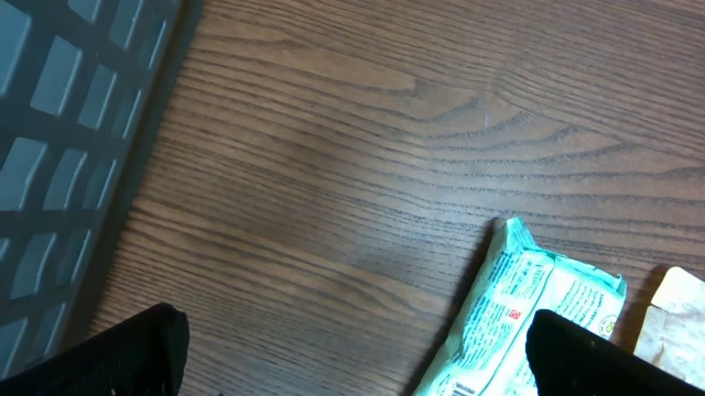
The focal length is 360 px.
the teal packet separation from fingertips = 12.7cm
